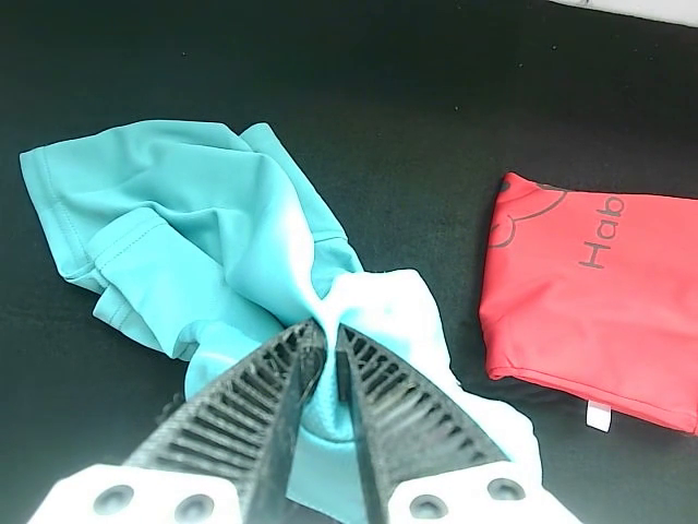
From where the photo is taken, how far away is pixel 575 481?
1.013 feet

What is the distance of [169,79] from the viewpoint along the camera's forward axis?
1.195 ft

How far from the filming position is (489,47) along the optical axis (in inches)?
14.61

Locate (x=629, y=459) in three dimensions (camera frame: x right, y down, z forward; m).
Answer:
(0.180, 0.127, 0.312)

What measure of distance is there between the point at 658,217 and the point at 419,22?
21.7 centimetres

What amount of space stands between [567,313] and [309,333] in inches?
8.59

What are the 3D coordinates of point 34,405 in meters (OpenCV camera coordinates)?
(-0.194, 0.094, 0.312)

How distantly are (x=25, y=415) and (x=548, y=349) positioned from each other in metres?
0.321

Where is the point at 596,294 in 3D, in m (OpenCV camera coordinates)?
(0.153, 0.023, 0.303)

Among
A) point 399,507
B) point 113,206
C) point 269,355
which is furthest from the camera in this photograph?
point 113,206

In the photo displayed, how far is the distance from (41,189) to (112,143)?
0.052 m

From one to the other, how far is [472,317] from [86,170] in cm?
26.1

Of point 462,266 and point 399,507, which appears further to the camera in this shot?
point 462,266

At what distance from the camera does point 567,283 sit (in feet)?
1.005

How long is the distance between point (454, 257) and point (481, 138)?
9.0 centimetres

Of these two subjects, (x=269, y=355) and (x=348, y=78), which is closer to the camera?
(x=269, y=355)

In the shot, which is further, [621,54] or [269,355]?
[621,54]

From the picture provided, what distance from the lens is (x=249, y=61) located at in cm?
36.8

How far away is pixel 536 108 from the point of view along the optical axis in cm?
36.0

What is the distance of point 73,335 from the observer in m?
0.322

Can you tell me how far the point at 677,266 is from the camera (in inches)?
12.00

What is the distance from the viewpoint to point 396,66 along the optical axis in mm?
367

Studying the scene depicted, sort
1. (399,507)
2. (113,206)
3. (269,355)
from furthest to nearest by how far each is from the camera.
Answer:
(113,206) → (269,355) → (399,507)
